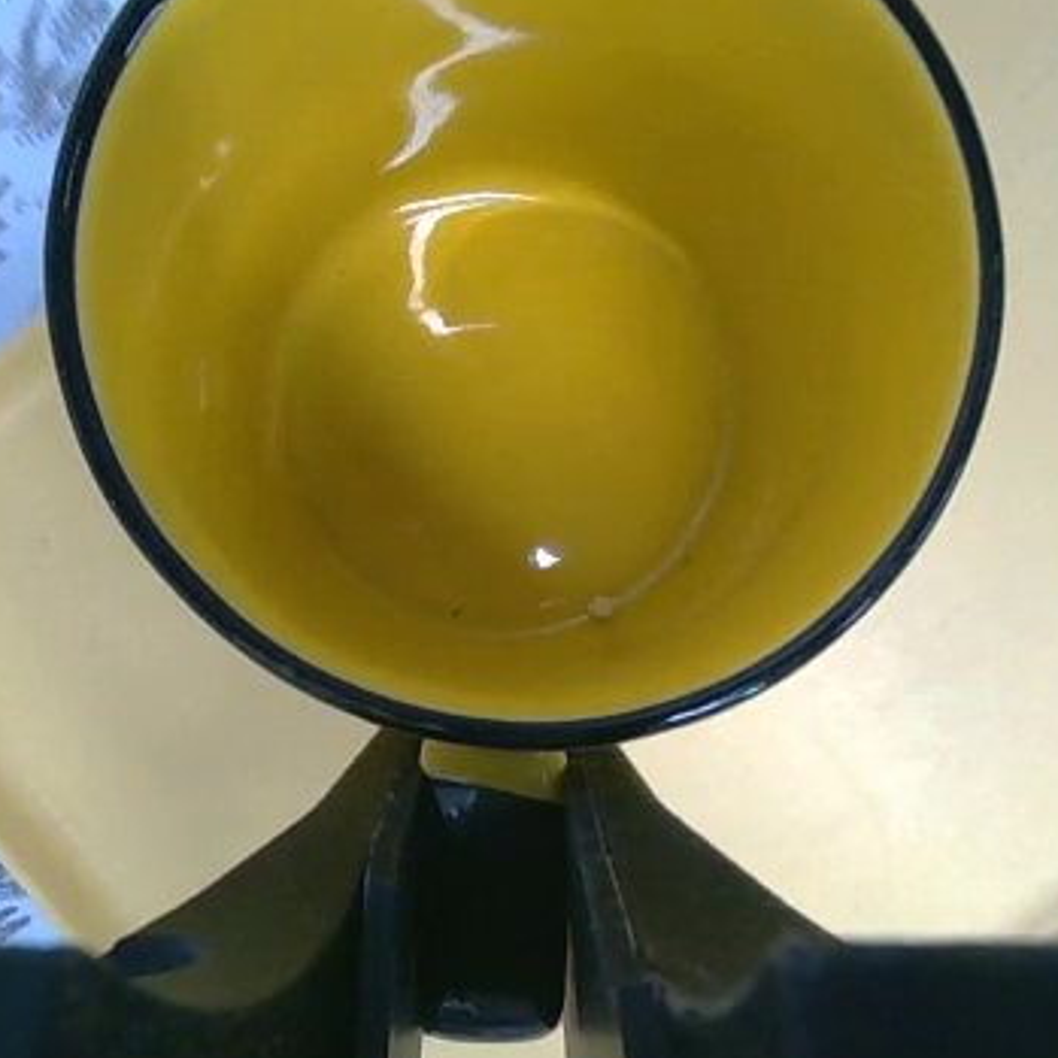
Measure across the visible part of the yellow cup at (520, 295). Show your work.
True size ≈ 8.7 cm
Edges: (50, 295), (998, 295)
Apparent size = 998 - 50 = 948 px
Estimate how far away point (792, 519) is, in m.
0.132
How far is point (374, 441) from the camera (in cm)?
15.5
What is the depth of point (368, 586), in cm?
15.7
